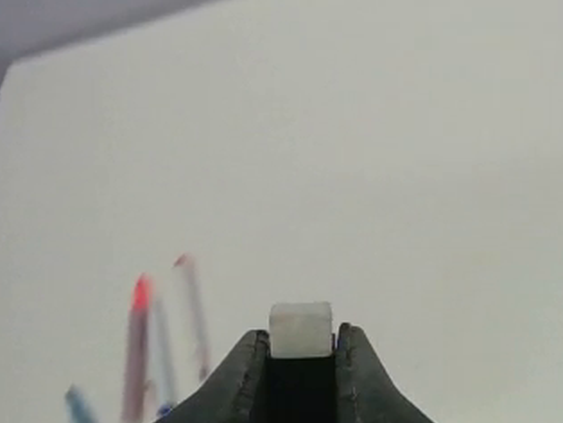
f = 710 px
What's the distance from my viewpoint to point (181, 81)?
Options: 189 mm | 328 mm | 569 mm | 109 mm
569 mm
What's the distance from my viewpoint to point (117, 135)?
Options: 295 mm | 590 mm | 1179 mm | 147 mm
590 mm
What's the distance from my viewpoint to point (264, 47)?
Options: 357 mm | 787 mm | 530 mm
530 mm
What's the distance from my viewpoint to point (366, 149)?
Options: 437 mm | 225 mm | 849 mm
437 mm
